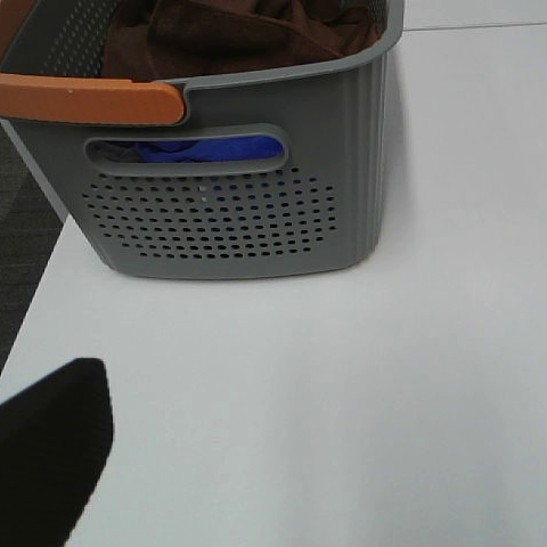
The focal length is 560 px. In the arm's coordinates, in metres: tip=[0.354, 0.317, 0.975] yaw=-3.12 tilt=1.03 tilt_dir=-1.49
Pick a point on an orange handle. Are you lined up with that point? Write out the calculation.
Orange handle: pixel (82, 97)
Spot straight below the gripper: below the picture
Offset right in the picture ≈ -0.139 m
Offset up in the picture ≈ 0.199 m
Picture right, in the arm's axes = (cos(yaw), sin(yaw)) = (cos(-3.12), sin(-3.12)) = (-1.000, -0.022)
Picture up, in the arm's axes = (-sin(yaw), cos(yaw)) = (0.022, -1.000)
Move = offset right · picture right + offset up · picture up = -0.139 · (-1.000, -0.022) + 0.199 · (0.022, -1.000) = (0.143, -0.196) m
Target = tip + move = (0.354, 0.317) + (0.143, -0.196) = (0.497, 0.121) m
Length of the move = √(0.143² + (-0.196)²) = 0.243 m
Lined up (within 0.02 m)? 0.243 ≥ 0.02, so no
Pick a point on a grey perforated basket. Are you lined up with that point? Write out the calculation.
Grey perforated basket: pixel (235, 215)
Spot straight below the gripper: below the picture
Offset right in the picture ≈ -0.080 m
Offset up in the picture ≈ 0.206 m
Picture right, in the arm's axes = (cos(yaw), sin(yaw)) = (cos(-3.12), sin(-3.12)) = (-1.000, -0.022)
Picture up, in the arm's axes = (-sin(yaw), cos(yaw)) = (0.022, -1.000)
Move = offset right · picture right + offset up · picture up = -0.080 · (-1.000, -0.022) + 0.206 · (0.022, -1.000) = (0.085, -0.204) m
Target = tip + move = (0.354, 0.317) + (0.085, -0.204) = (0.439, 0.113) m
Length of the move = √(0.085² + (-0.204)²) = 0.221 m
Lined up (within 0.02 m)? 0.221 ≥ 0.02, so no
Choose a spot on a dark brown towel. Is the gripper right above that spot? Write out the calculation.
Dark brown towel: pixel (242, 29)
Spot straight below the gripper: below the picture
Offset right in the picture ≈ -0.085 m
Offset up in the picture ≈ 0.376 m
Picture right, in the arm's axes = (cos(yaw), sin(yaw)) = (cos(-3.12), sin(-3.12)) = (-1.000, -0.022)
Picture up, in the arm's axes = (-sin(yaw), cos(yaw)) = (0.022, -1.000)
Move = offset right · picture right + offset up · picture up = -0.085 · (-1.000, -0.022) + 0.376 · (0.022, -1.000) = (0.093, -0.374) m
Target = tip + move = (0.354, 0.317) + (0.093, -0.374) = (0.447, -0.057) m
Length of the move = √(0.093² + (-0.374)²) = 0.385 m
Lined up (within 0.02 m)? 0.385 ≥ 0.02, so no
